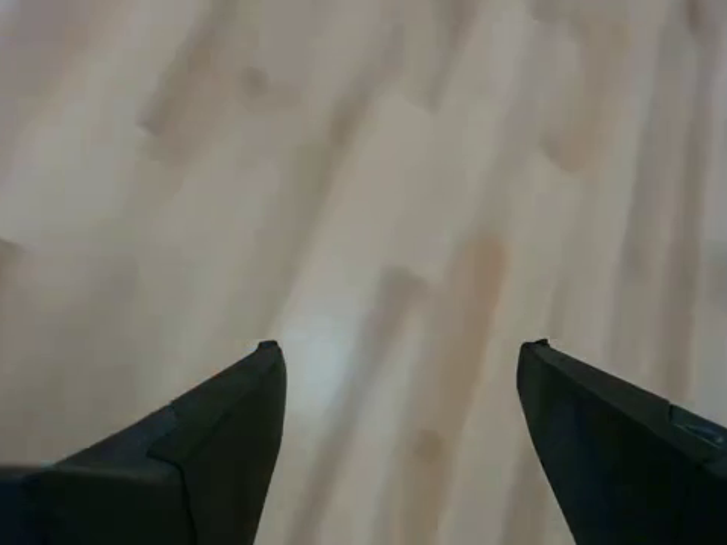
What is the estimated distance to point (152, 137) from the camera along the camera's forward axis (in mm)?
307

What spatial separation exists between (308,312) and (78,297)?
131 millimetres

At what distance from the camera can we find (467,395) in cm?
32.4

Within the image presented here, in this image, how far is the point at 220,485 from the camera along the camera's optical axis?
69mm

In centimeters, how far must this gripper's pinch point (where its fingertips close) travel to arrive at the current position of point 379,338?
20.8

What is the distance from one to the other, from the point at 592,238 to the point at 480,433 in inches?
7.10

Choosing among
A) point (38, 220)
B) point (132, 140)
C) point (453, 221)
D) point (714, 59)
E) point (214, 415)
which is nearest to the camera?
point (214, 415)

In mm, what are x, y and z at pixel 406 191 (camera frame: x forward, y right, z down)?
(349, 31, -57)

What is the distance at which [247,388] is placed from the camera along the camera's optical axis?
0.08 m

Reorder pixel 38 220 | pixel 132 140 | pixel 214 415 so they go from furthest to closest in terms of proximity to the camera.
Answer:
pixel 132 140
pixel 38 220
pixel 214 415

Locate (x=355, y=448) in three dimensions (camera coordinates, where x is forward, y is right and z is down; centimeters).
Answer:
(29.6, -0.5, 10.7)

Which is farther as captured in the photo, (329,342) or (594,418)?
(329,342)

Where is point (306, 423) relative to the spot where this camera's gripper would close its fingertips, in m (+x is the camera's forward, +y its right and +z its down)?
(0.182, -0.043, 0.070)

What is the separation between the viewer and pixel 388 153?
35.2cm

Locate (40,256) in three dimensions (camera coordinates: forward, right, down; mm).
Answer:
(273, -182, -9)

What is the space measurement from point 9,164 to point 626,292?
0.43 meters

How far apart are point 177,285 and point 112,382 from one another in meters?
0.06

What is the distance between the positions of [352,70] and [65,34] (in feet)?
0.62

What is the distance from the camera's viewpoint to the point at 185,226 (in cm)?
30.0

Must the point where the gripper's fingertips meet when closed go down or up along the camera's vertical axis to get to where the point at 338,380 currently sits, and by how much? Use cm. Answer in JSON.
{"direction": "down", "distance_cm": 4.7}

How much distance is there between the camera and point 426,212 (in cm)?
34.9

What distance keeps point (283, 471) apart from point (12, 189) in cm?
22.4

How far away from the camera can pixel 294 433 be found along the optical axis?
0.29 meters

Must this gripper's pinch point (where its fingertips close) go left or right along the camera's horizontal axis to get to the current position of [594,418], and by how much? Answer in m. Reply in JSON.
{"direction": "right", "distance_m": 0.027}

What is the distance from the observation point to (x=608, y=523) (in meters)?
0.07

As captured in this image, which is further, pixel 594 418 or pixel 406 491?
pixel 406 491

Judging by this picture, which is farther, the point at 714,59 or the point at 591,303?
the point at 714,59
